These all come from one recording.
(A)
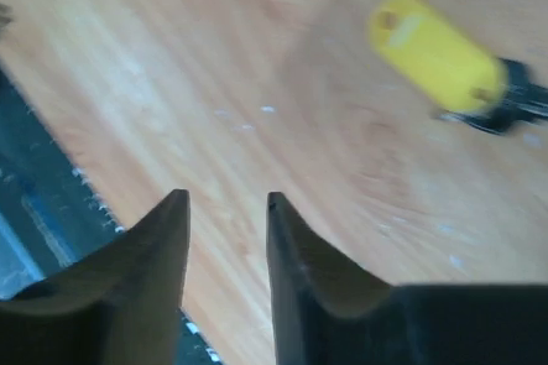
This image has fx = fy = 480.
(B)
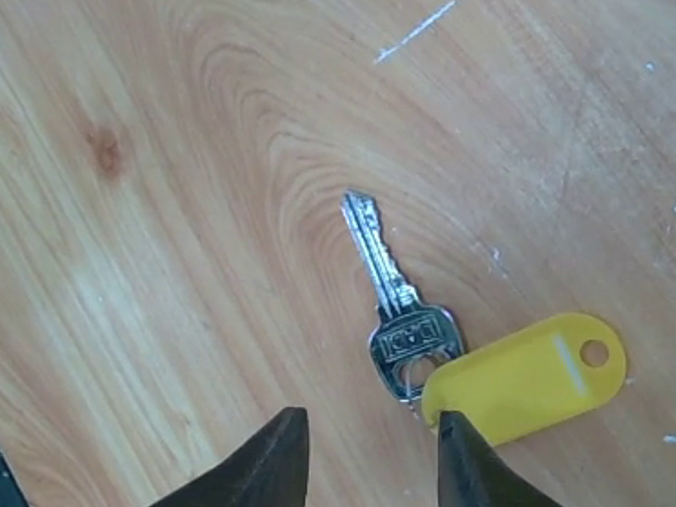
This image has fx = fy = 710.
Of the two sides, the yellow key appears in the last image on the right.
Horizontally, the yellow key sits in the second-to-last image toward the right.
